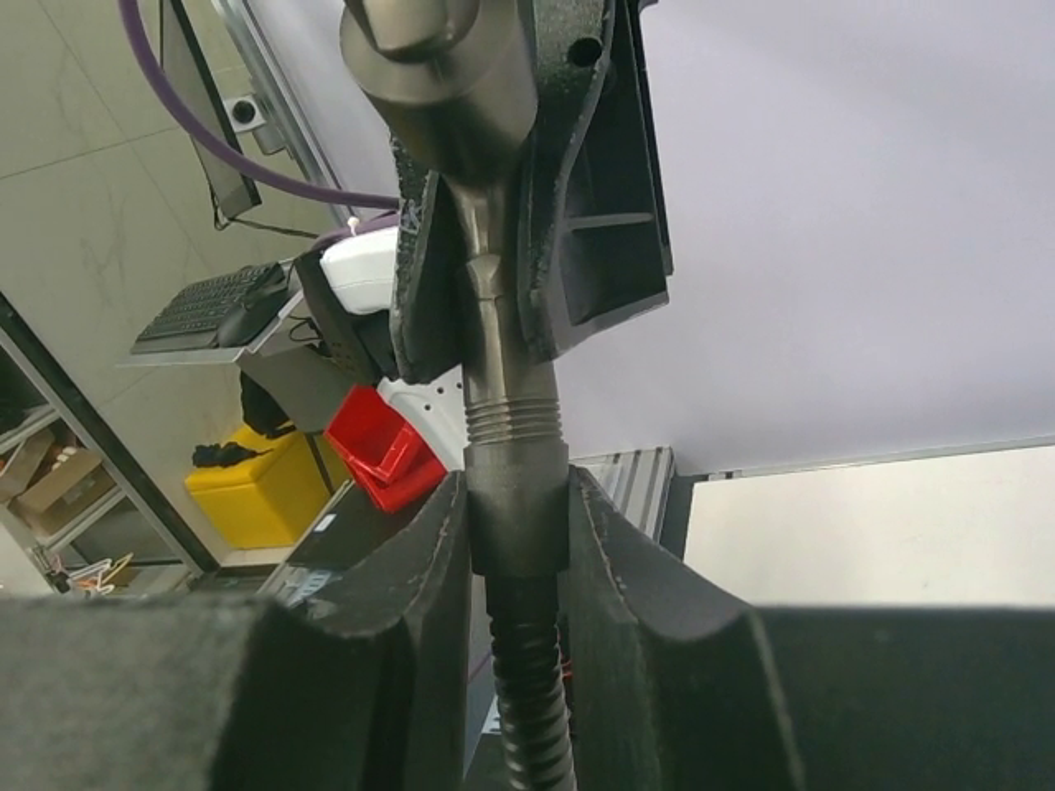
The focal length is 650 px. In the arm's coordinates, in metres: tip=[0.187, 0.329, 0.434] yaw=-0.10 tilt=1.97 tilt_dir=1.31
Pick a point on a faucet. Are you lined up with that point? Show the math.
Faucet: at (439, 73)
Where the gripper would land if lowered straight down: (523, 479)
Gap right in the picture: about 0.018 m (measured in the arm's xy plane; from this camera angle, the point appears left of the landing spot)
Gap up in the picture: about -0.018 m (measured in the arm's xy plane; from this camera angle, the point appears above the landing spot)
Picture right, in the arm's axes = (cos(yaw), sin(yaw)) = (cos(-0.10), sin(-0.10)) = (0.995, -0.100)
Picture up, in the arm's axes = (-sin(yaw), cos(yaw)) = (0.100, 0.995)
Move = gap right * picture right + gap up * picture up = 0.018 * (0.995, -0.100) + (-0.018) * (0.100, 0.995) = (0.016, -0.020) m
Goal = tip + move = (0.187, 0.329) + (0.016, -0.020) = (0.203, 0.309) m
Distance to move = sqrt(0.016^2 + (-0.020)^2) = 0.026 m
Lined up (within 0.02 m)? 0.026 >= 0.02, so no
